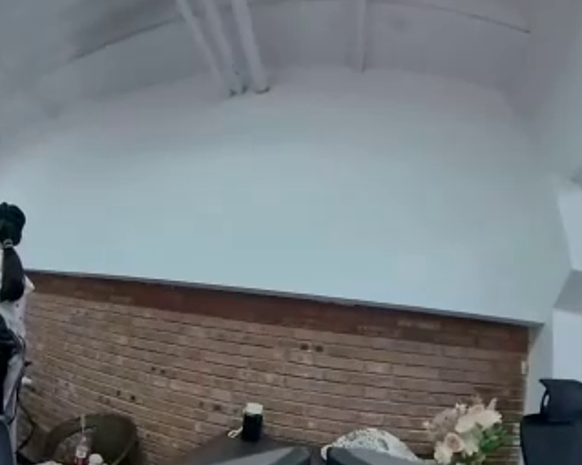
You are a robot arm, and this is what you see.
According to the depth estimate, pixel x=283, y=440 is 95.9 cm from the camera.
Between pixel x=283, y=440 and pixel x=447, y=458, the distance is 81.2 cm.
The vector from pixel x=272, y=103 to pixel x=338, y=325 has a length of 141.4 cm.
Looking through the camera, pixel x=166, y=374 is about 122.1 cm away.
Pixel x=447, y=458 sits 38.3 cm from the camera.
